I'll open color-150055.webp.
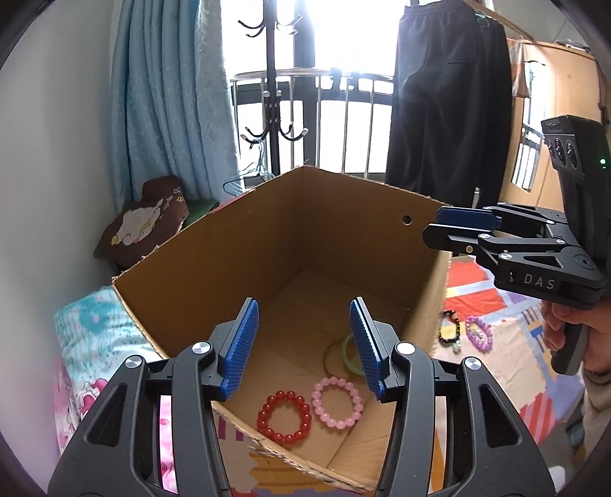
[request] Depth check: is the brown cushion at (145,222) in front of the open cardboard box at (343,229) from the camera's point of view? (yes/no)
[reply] No
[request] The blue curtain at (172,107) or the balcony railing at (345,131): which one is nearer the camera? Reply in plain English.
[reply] It looks like the blue curtain is nearer.
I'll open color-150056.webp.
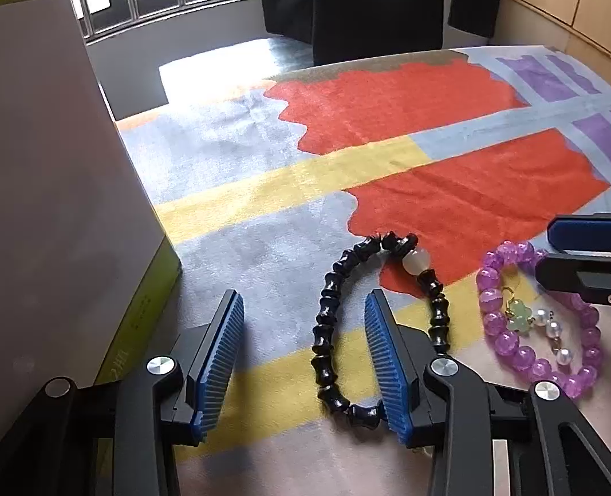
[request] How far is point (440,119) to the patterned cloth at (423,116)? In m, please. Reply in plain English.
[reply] It's about 0.012 metres.
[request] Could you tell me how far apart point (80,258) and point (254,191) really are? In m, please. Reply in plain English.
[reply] The distance is about 0.095 metres.
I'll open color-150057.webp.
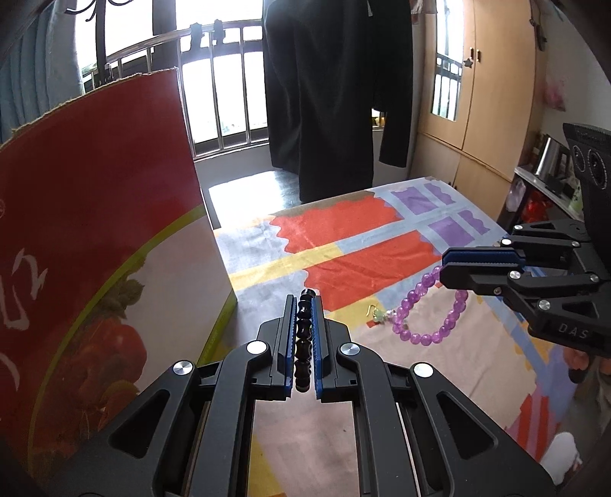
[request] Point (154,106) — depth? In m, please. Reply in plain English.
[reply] 0.081 metres, roughly.
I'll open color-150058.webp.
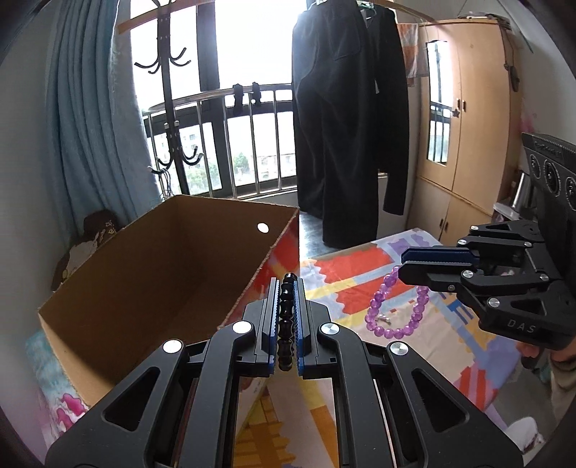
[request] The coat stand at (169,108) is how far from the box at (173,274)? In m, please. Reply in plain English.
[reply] Around 0.545 metres.
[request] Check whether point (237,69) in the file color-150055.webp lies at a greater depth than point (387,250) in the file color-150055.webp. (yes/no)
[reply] Yes
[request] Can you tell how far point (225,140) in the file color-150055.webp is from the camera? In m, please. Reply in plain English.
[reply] Estimated at 0.823 metres.
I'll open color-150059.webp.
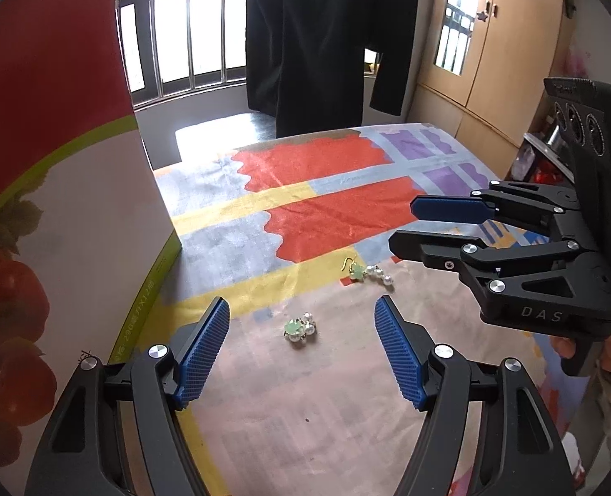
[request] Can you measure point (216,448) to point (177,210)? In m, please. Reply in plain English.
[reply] I'd say 0.201 metres.
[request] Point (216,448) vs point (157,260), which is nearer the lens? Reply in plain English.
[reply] The nearer one is point (216,448).
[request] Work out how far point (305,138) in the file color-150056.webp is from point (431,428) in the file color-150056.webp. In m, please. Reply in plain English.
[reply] It's about 0.154 metres.
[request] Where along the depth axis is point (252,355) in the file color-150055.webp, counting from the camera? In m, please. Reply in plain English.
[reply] About 0.322 metres from the camera.
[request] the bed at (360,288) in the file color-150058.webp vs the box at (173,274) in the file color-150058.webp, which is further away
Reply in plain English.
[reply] The bed, by depth.
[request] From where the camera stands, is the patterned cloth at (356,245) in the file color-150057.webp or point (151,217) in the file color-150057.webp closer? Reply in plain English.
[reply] Should be point (151,217) in the file color-150057.webp.
